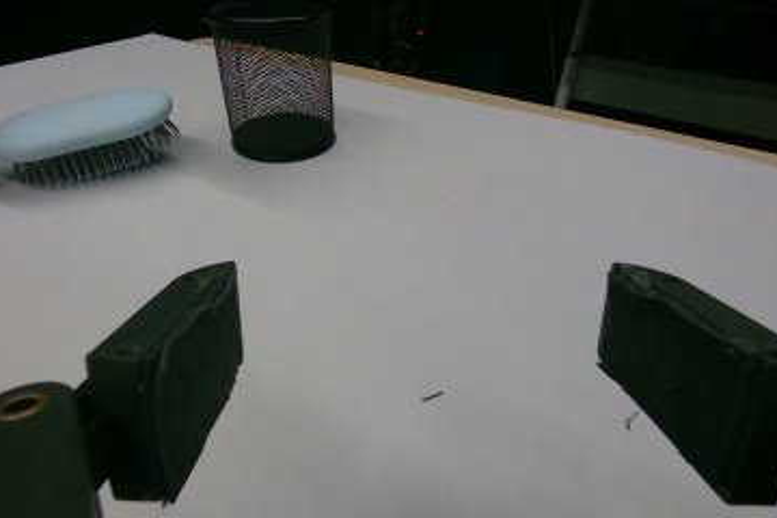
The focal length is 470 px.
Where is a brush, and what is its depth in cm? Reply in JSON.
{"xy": [85, 137], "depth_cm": 31.0}
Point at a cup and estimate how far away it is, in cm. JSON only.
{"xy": [273, 50], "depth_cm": 30.3}
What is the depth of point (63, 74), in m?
0.501
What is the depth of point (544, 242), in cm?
27.7
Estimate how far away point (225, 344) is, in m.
0.084
